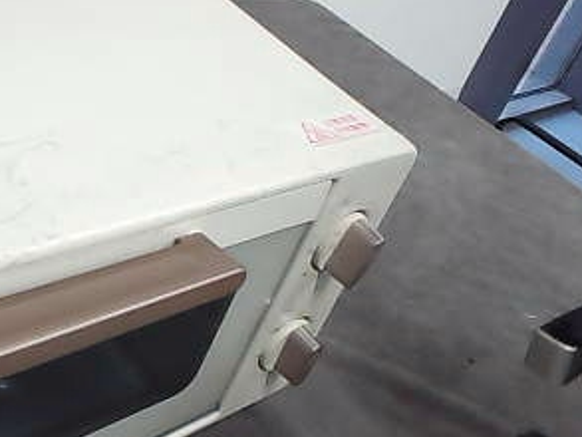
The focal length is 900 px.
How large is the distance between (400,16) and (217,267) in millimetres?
1198

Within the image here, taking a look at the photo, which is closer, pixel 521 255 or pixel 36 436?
pixel 36 436

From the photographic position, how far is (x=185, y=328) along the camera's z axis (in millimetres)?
414

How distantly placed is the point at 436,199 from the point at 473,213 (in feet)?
0.126

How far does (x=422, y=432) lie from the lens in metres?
0.611

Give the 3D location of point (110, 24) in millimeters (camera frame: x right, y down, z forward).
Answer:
(-88, -95, 437)

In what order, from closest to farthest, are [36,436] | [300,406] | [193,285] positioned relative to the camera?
[193,285]
[36,436]
[300,406]

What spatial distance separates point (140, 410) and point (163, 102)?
152 millimetres

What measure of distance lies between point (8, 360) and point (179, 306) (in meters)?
0.072

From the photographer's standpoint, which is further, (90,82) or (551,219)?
(551,219)

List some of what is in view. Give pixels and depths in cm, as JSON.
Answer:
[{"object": "small red sticker", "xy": [338, 130], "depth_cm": 43.1}]

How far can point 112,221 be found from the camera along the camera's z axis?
0.312m

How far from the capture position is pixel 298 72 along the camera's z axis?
47.0 centimetres

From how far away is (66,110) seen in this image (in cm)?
36.0

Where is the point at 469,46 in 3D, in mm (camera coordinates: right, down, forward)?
(328, -317, 1722)

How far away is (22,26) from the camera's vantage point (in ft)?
1.325

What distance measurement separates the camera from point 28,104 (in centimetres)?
35.4

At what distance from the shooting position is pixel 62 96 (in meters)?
0.368
